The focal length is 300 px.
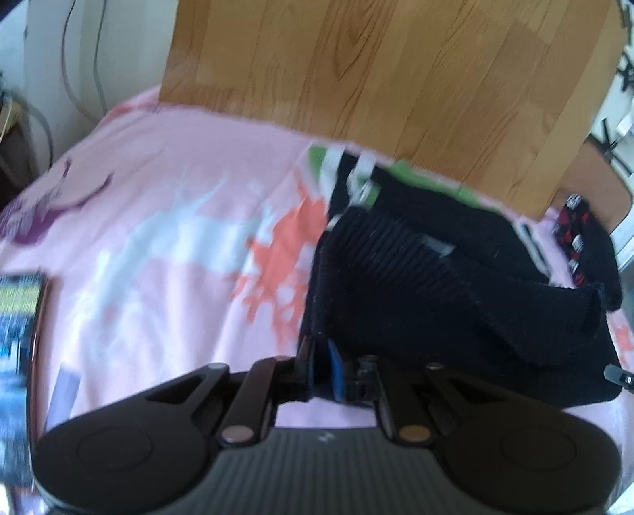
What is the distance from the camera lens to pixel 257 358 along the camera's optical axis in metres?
0.17

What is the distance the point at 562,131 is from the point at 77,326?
693mm

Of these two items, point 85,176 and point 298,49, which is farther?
point 298,49

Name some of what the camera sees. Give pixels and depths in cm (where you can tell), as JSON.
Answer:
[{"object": "pink printed sheet", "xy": [177, 223], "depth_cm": 22.6}, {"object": "wooden board", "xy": [379, 78], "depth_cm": 37.8}, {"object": "black knit garment", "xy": [431, 287]}]

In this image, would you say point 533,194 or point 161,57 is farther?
point 533,194

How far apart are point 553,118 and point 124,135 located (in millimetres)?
662

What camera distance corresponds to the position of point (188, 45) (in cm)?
34.0

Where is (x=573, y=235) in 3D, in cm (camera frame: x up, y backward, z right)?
(5.0, -40.4, 46.9)

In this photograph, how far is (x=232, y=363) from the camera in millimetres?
162

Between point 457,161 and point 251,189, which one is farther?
point 457,161

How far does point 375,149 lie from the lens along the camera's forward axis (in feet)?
1.50

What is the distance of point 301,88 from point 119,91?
1.050ft

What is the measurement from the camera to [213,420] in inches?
2.67

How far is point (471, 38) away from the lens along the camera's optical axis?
1.017ft

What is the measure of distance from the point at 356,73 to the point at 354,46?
0.04 metres

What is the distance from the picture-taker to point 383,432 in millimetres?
60

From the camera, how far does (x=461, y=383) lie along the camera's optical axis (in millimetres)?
76

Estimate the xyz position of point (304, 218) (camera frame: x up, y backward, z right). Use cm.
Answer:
(3.5, -27.3, -1.2)
